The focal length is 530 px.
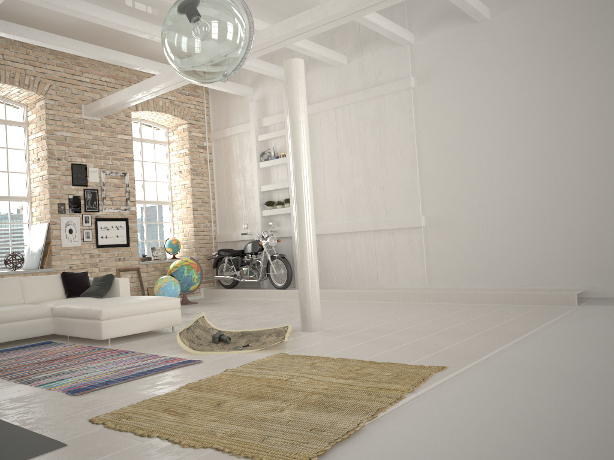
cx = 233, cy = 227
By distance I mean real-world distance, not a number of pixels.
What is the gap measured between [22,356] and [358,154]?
20.7 feet

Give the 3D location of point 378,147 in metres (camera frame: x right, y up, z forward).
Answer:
(2.45, 1.35, 9.02)

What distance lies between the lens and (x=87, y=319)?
6042mm

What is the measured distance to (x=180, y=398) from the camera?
11.6 ft

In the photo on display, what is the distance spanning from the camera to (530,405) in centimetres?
304

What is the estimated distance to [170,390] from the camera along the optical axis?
379cm

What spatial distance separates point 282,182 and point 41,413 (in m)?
7.65

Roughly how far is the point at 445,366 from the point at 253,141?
7.40m

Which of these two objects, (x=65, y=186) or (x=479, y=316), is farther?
(x=65, y=186)

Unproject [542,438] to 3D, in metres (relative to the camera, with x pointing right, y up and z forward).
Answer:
(1.48, -1.01, 2.56)

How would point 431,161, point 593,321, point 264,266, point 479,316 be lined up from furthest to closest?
point 264,266
point 431,161
point 479,316
point 593,321

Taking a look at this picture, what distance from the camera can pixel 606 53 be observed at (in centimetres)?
684

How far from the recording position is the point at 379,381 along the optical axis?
367cm

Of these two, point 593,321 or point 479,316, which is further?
point 479,316

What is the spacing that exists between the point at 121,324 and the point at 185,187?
5.69m

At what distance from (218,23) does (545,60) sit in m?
6.39

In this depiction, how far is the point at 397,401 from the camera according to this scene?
3.19 meters

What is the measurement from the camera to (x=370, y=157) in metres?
9.12

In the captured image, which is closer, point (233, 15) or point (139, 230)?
point (233, 15)

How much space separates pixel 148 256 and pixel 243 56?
8.51 m

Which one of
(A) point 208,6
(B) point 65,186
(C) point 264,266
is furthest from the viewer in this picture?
(C) point 264,266

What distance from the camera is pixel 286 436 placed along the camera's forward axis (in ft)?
8.89

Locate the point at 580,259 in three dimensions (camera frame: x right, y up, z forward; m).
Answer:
(4.58, -0.43, 7.06)
